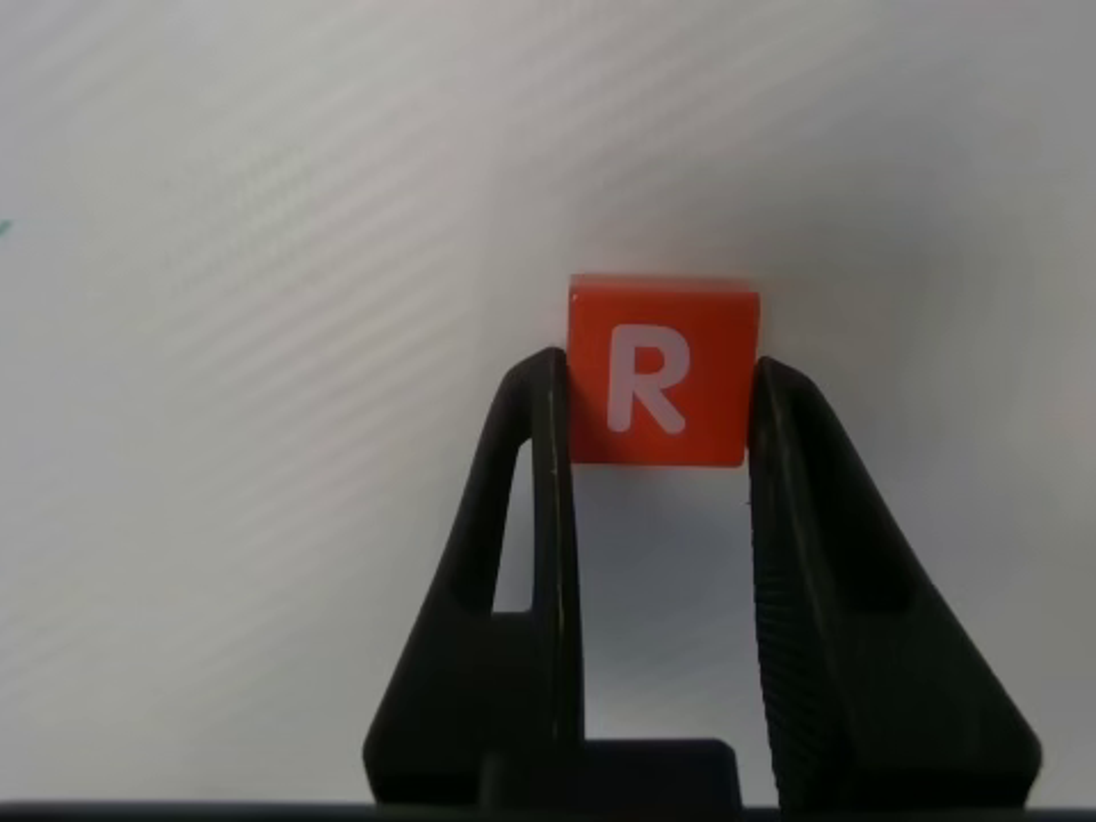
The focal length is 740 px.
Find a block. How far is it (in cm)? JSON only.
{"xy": [661, 329], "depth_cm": 11.5}
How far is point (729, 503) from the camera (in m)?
0.141
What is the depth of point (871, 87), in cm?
11.7
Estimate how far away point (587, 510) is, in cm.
14.0
